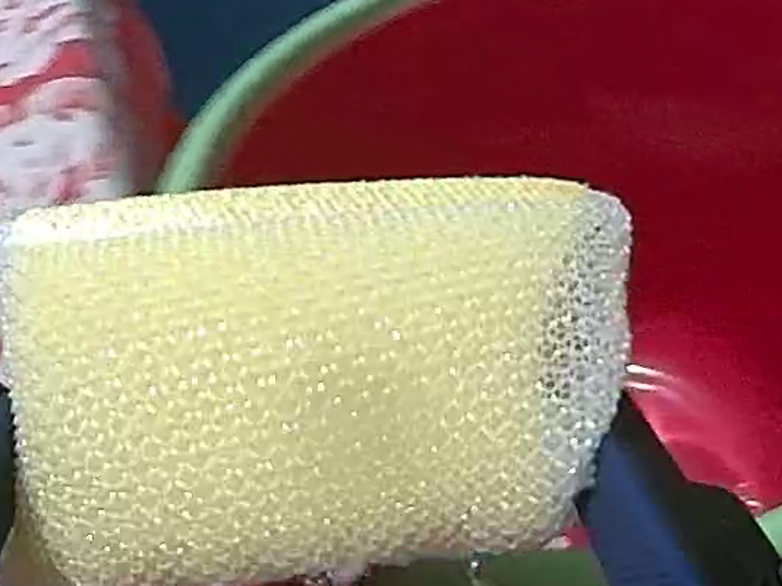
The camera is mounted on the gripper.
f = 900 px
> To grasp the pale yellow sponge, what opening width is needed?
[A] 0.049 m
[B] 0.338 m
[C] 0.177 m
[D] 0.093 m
A
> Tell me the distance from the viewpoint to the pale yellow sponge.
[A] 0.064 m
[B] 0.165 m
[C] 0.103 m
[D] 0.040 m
C
